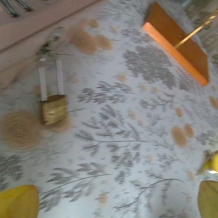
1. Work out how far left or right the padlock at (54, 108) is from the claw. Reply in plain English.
The side offset from the fingertips to the padlock at (54, 108) works out to 2.4 inches left.
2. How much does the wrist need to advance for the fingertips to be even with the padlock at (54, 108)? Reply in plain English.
To be level with the padlock at (54, 108), the gripper must still advance 5.0 inches.
